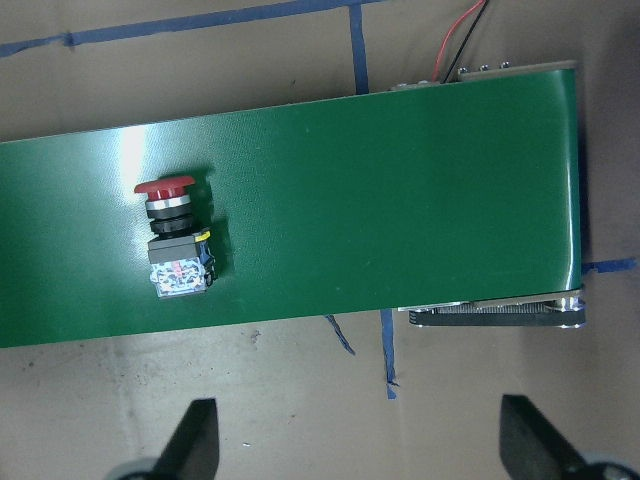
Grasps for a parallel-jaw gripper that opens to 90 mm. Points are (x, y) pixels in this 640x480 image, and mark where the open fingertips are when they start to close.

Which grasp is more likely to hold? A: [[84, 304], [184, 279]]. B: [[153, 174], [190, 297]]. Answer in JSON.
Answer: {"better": "B", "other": "finger_hits_object"}

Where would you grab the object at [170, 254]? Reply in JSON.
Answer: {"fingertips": [[140, 243], [221, 227]]}

